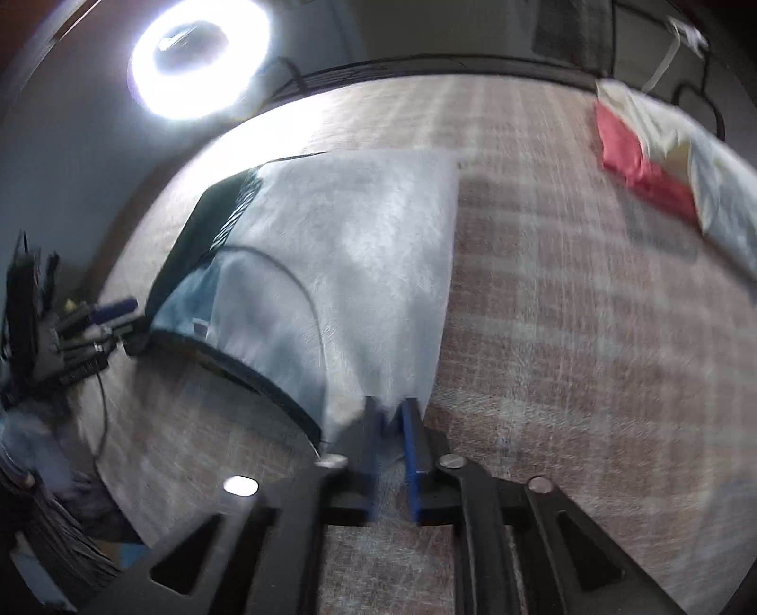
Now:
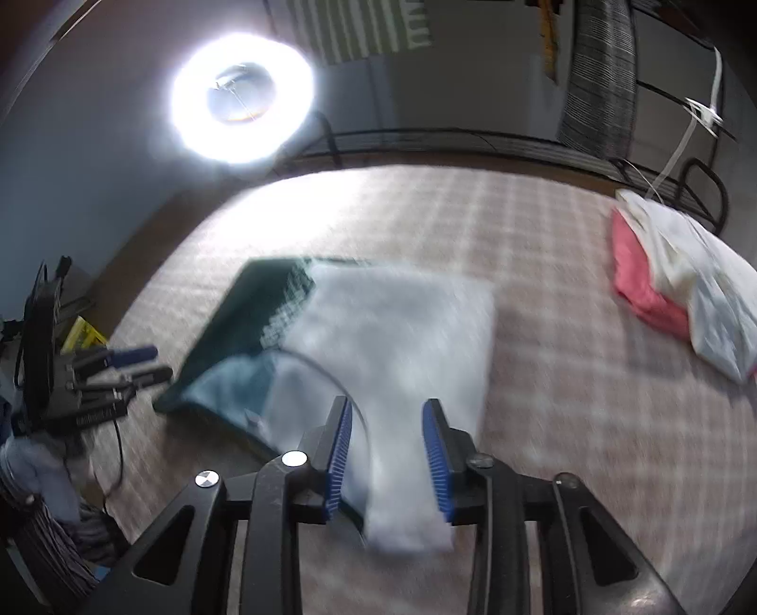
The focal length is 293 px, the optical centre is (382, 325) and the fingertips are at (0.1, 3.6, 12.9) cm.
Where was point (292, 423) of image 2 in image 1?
[236, 318]
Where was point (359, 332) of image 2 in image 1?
[307, 214]
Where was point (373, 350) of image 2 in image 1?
[321, 229]
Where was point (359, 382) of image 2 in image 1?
[306, 261]
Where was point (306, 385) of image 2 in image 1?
[250, 275]
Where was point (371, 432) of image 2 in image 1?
[319, 313]
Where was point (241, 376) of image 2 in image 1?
[193, 288]
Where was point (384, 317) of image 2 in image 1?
[334, 196]
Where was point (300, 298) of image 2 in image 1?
[249, 199]
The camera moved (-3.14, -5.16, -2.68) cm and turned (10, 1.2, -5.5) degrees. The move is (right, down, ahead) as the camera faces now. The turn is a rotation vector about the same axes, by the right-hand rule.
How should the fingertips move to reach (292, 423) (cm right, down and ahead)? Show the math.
Match in image 1: (236, 318)
Lens distortion: too large to triangulate
Depth ≈ 18.7 cm
Right of the camera ≈ -6.2 cm
Down from the camera ≈ 6.8 cm
Offset = (right, down, depth) − fingertips = (-6.2, 6.8, 18.7) − (0.1, 3.6, 12.9) = (-6.3, 3.2, 5.8) cm
Between the fingers? no
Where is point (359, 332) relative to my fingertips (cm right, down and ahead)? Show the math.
Match in image 1: (307, 214)
Lens distortion: too large to triangulate
Depth ≈ 23.0 cm
Right of the camera = (x − centre x) × depth / focal length = (359 − 382) × 23.0 / 293 = -1.8 cm
Down from the camera = (y − centre y) × depth / focal length = (332 − 325) × 23.0 / 293 = 0.5 cm
Offset = (right, down, depth) − fingertips = (-1.8, 0.5, 23.0) − (0.1, 3.6, 12.9) = (-1.9, -3.1, 10.1) cm
Between the fingers? no
